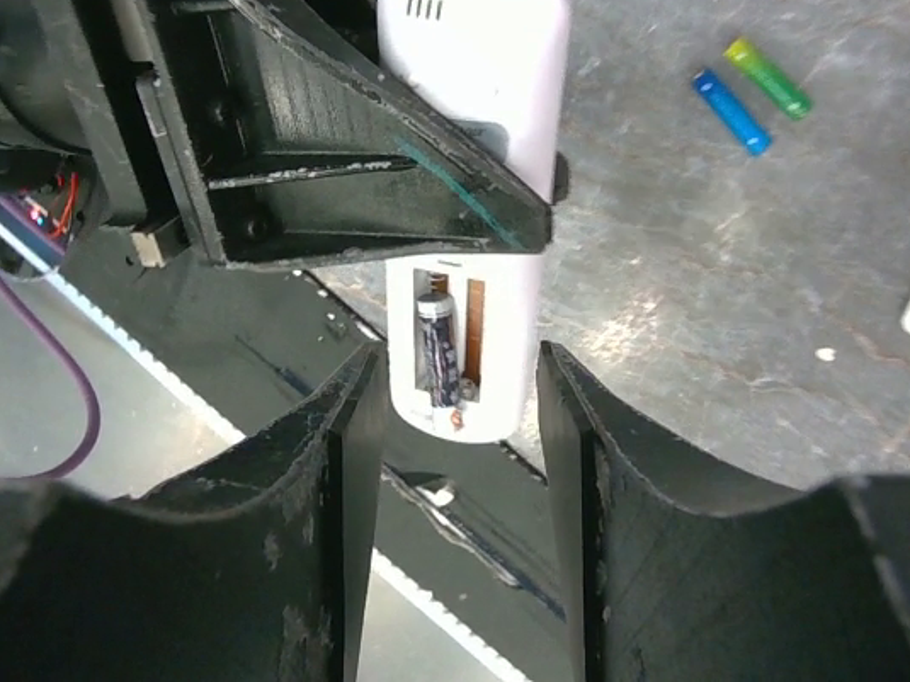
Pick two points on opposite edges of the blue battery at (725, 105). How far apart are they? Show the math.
Actual span ≈ 4.4 cm
Endpoints: (698, 73), (764, 151)
Apparent span = √((764 - 698)² + (151 - 73)²) = 102 px
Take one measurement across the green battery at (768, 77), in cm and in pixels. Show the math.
Actual span ≈ 4.3 cm
Endpoints: (732, 43), (806, 113)
Apparent span = √((806 - 732)² + (113 - 43)²) = 102 px
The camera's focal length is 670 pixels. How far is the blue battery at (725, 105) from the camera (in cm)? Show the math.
Depth = focal length · actual span / apparent span = 670 · 4.4 / 102 = 28.9 cm
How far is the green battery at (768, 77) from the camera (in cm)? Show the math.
Depth = focal length · actual span / apparent span = 670 · 4.3 / 102 = 28.2 cm
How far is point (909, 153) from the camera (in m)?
0.280
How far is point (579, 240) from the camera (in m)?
0.328
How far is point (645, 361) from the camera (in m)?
0.336
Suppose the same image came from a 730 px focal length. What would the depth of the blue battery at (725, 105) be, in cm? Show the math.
Depth = focal length · actual span / apparent span = 730 · 4.4 / 102 = 31.5 cm
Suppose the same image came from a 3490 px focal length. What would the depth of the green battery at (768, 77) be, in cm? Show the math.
Depth = focal length · actual span / apparent span = 3490 · 4.3 / 102 = 147.1 cm
